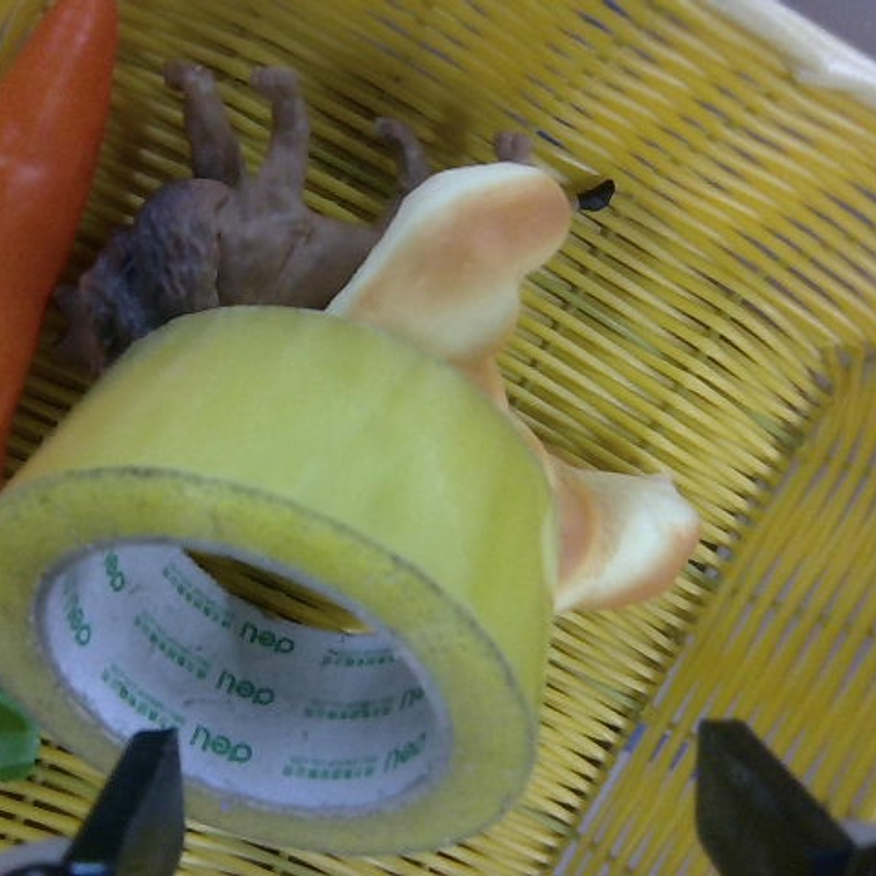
In a list sorted by increasing x-coordinate, would an object exactly at the image centre come after or before the yellow tape roll?
Answer: After
With the camera turning rightward, would whatever is at the centre of the current view leave the shot later or earlier than the yellow tape roll?
Answer: Later
